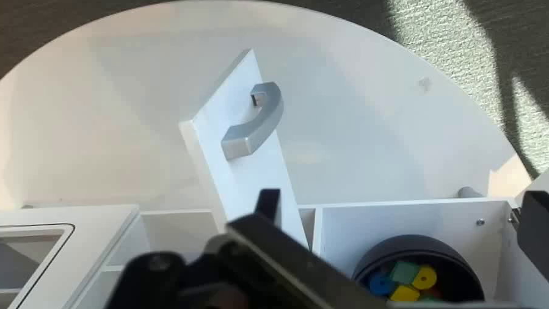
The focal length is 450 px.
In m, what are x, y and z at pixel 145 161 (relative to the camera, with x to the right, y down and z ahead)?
(-0.175, 0.009, 0.634)

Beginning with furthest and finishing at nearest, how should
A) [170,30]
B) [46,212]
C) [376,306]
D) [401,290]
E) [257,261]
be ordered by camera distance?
1. [46,212]
2. [170,30]
3. [401,290]
4. [257,261]
5. [376,306]

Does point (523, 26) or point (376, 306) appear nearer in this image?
point (376, 306)

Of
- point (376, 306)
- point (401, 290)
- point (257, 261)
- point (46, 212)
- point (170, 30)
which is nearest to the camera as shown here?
point (376, 306)

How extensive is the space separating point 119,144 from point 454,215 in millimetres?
440

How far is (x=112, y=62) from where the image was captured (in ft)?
1.89

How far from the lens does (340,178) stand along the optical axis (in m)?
0.60

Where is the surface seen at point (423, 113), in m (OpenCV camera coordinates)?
(0.185, -0.051, 0.539)

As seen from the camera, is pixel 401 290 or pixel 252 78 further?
pixel 401 290

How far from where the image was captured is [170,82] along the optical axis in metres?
0.58

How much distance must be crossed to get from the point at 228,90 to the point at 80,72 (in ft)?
1.00

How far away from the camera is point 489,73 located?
110.8cm

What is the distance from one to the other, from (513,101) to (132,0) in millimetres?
1026

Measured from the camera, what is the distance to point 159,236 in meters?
0.59

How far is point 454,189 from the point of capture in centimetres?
57.2

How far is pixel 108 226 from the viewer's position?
0.57 m

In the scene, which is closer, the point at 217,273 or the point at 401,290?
the point at 217,273

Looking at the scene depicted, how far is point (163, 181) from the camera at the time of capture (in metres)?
0.64

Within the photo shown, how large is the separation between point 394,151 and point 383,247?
0.14 metres

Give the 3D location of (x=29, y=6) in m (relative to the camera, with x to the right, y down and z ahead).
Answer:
(-0.640, -0.390, 1.237)

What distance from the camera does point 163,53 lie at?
561 millimetres

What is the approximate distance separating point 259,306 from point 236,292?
1.2 cm

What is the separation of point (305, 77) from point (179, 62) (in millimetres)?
155
